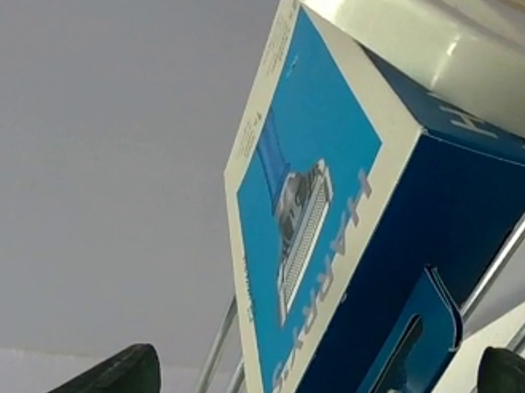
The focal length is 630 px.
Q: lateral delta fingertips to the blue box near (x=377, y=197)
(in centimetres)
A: 1.7 cm right to line up with the blue box near (x=377, y=197).
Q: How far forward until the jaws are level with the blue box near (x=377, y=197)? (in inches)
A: 1.2 in forward.
